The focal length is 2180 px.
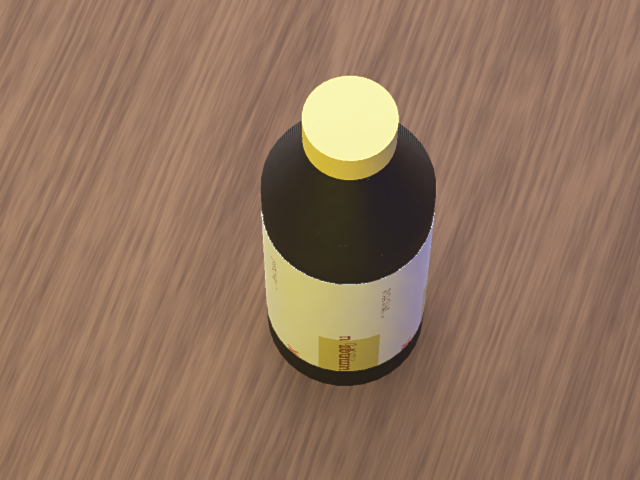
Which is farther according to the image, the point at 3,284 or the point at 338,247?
the point at 3,284

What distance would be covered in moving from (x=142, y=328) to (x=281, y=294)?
3.15 inches

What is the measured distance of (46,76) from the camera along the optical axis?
2.821ft

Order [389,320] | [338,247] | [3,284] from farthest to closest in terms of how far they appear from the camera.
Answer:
1. [3,284]
2. [389,320]
3. [338,247]

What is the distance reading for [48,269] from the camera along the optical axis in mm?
824

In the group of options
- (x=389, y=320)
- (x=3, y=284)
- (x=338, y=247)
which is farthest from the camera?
(x=3, y=284)

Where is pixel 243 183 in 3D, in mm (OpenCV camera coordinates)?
(-29, -22, 840)

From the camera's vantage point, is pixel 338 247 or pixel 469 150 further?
pixel 469 150

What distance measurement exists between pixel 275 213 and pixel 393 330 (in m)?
0.082

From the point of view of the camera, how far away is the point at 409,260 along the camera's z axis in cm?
72.3

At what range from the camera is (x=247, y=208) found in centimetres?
83.5

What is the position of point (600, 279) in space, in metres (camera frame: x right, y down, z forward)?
(0.106, 0.015, 0.822)

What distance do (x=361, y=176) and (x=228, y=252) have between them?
0.509 ft

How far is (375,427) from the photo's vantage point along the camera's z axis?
2.614 ft

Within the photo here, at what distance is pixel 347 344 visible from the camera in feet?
2.518

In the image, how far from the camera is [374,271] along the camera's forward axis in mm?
715

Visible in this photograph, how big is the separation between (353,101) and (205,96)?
18.5 centimetres

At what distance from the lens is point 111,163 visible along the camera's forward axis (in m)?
0.843

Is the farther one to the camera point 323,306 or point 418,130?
point 418,130

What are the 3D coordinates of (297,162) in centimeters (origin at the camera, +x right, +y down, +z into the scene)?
(-0.7, -2.5, 69.7)

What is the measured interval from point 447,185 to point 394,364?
0.261ft

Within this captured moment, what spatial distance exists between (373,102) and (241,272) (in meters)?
0.161

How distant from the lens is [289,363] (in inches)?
31.76
